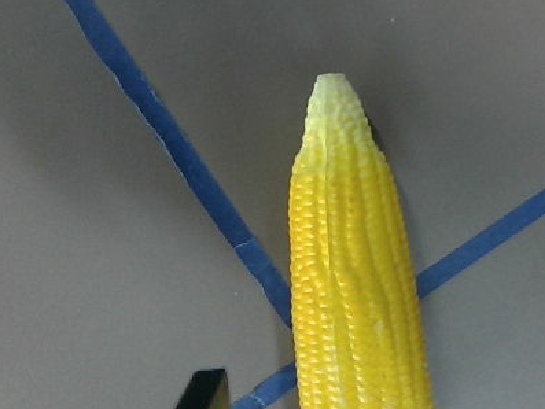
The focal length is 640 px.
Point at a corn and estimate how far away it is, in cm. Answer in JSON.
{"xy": [360, 349], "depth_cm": 22.5}
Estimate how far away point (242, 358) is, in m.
0.264
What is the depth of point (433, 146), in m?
0.272
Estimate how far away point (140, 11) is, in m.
0.246
